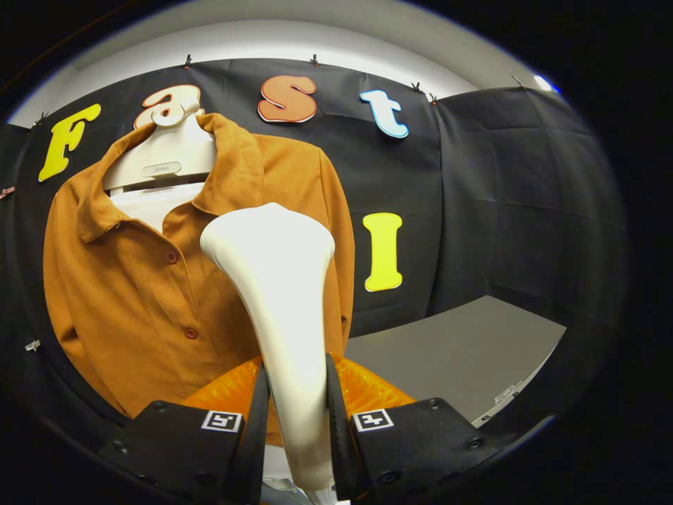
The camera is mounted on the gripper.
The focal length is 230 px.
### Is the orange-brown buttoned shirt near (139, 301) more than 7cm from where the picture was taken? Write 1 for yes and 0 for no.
1

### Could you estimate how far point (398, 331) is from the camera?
Approximately 45.9cm.

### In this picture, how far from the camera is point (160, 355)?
That's 18.2cm.

